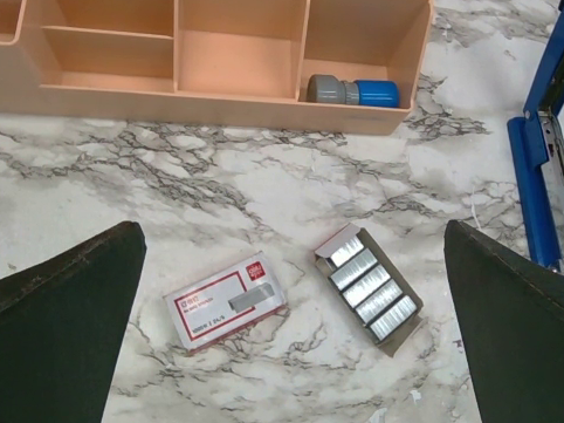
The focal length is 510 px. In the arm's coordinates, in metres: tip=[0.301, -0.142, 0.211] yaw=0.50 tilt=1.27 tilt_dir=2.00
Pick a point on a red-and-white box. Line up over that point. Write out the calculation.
Red-and-white box: at (220, 304)
Where the gripper would land: (241, 309)
Offset right in the picture ≈ -0.013 m
Offset up in the picture ≈ 0.004 m
Picture right, in the arm's axes = (cos(yaw), sin(yaw)) = (cos(0.50), sin(0.50)) = (0.878, 0.479)
Picture up, in the arm's axes = (-sin(yaw), cos(yaw)) = (-0.479, 0.878)
Move = offset right × picture right + offset up × picture up = -0.013 × (0.878, 0.479) + 0.004 × (-0.479, 0.878) = (-0.013, -0.003) m
Target = tip + move = (0.301, -0.142) + (-0.013, -0.003) = (0.288, -0.145) m
Length of the move = √((-0.013)² + (-0.003)²) = 0.013 m
Already lined up (within 0.02 m)? 0.013 < 0.02, so yes
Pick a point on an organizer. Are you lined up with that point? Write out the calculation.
Organizer: at (224, 34)
Where the gripper would land: (241, 309)
Offset right in the picture ≈ -0.024 m
Offset up in the picture ≈ 0.190 m
Picture right, in the arm's axes = (cos(yaw), sin(yaw)) = (cos(0.50), sin(0.50)) = (0.878, 0.479)
Picture up, in the arm's axes = (-sin(yaw), cos(yaw)) = (-0.479, 0.878)
Move = offset right × picture right + offset up × picture up = -0.024 × (0.878, 0.479) + 0.190 × (-0.479, 0.878) = (-0.112, 0.155) m
Target = tip + move = (0.301, -0.142) + (-0.112, 0.155) = (0.189, 0.013) m
Length of the move = √((-0.112)² + 0.155²) = 0.191 m
Lined up (within 0.02 m)? 0.191 ≥ 0.02, so no
